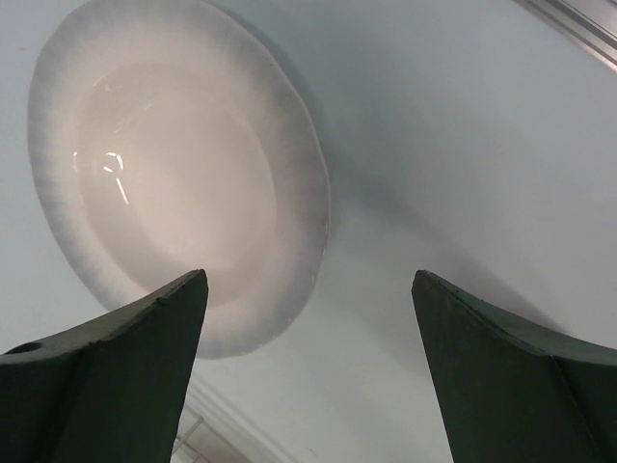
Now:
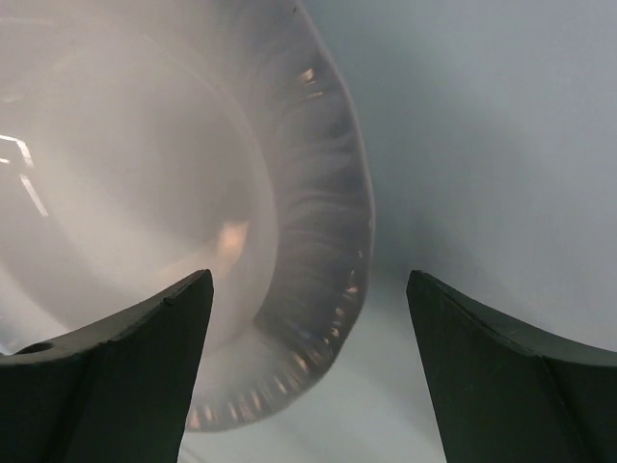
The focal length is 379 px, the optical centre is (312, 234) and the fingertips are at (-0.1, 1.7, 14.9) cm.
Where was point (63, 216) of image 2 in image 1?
[139, 205]
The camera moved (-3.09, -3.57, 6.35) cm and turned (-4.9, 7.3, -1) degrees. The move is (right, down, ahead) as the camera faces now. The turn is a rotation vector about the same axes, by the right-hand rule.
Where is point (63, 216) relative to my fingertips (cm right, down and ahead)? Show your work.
Match in image 1: (139, 205)
Lens distortion: small
Without the rotation = (139, 205) rotated by (4.9, -7.3, 1) degrees = (75, 165)
Disparity in y = 165 − 216 = -51 px
Pixels from centre = 165 − 234 = -69 px
Depth = (focal length × move down − pixels from centre × move ahead) ÷ disparity = (379 × (-3.57) − (-69) × 6.35) ÷ (-51) = (-1353.03 − (-438.15)) ÷ (-51) = -914.88 ÷ (-51) = 17.9 cm
Right of the camera ≈ -12.0 cm
Down from the camera ≈ -0.9 cm
Offset = (right, down, depth) − fingertips = (-12.0, -0.9, 17.9) − (-0.1, 1.7, 14.9) = (-11.9, -2.6, 3.0) cm
Between the fingers? no
